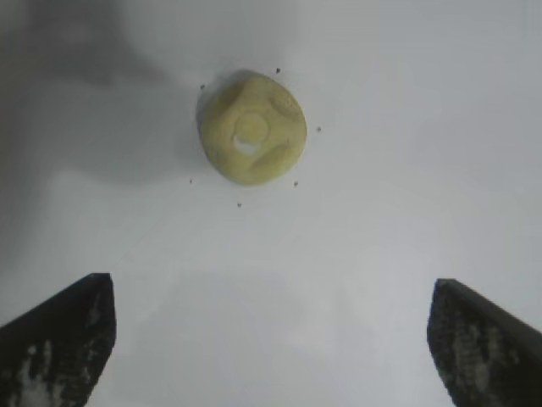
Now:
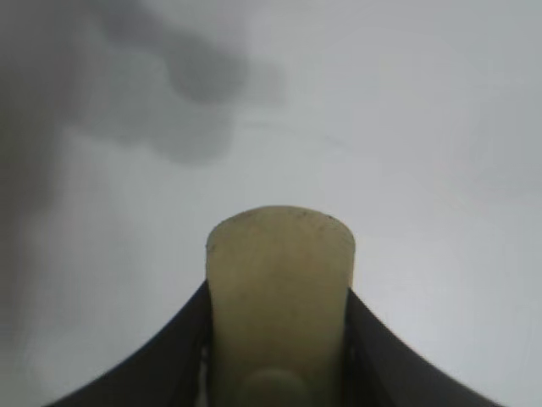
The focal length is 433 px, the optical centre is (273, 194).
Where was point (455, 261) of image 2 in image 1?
[398, 75]
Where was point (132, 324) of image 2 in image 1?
[69, 172]
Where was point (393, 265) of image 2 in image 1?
[335, 86]
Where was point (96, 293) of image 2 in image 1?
[28, 143]
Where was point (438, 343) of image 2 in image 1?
[388, 163]
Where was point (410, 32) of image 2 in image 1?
out of view
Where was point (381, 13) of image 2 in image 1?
out of view
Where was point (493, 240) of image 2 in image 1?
[436, 48]
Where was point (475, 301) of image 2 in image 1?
[423, 115]
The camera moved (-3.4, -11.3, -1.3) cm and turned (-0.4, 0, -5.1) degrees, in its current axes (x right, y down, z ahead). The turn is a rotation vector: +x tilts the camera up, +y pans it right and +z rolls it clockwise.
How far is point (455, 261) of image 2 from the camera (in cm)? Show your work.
In image 1: (398, 75)
Lens distortion: small
Corrected for the turn = (398, 75) rotated by (0.4, 0, 5.1) degrees = (408, 83)
Parallax in y = 83 - 261 = -178 px
Pixels from centre = 83 - 194 = -111 px
Depth = (focal length × move down - pixels from centre × move ahead) / parallax = (433 × (-11.3) - (-111) × (-1.3)) / (-178) = (-4892.9 - 144.3) / (-178) = -5037.2 / (-178) = 28.3 cm
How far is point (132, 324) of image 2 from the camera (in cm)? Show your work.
In image 1: (69, 172)
Lens distortion: small
Corrected for the turn = (69, 172) rotated by (0.4, 0, 5.1) degrees = (72, 151)
Parallax in y = 151 - 324 = -173 px
Pixels from centre = 151 - 194 = -43 px
Depth = (focal length × move down - pixels from centre × move ahead) / parallax = (433 × (-11.3) - (-43) × (-1.3)) / (-173) = (-4892.9 - 55.9) / (-173) = -4948.8 / (-173) = 28.6 cm
